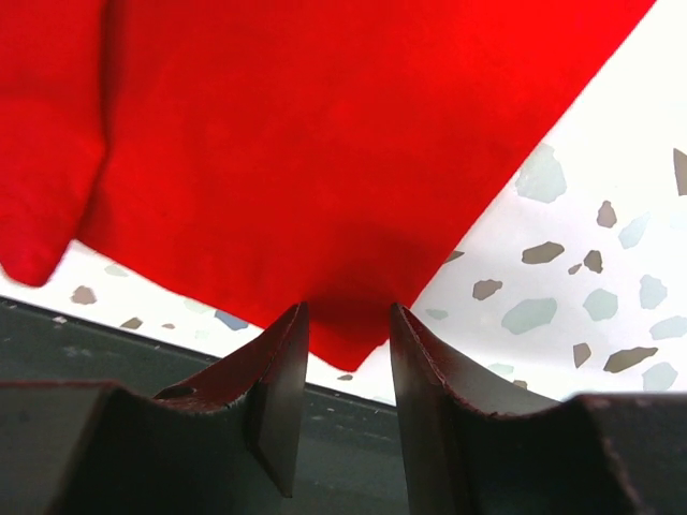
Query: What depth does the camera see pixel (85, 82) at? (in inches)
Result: 5 inches
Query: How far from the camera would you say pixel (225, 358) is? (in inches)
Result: 4 inches
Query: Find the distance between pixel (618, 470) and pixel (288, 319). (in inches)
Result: 4 inches
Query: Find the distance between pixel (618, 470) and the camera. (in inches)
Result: 1 inch
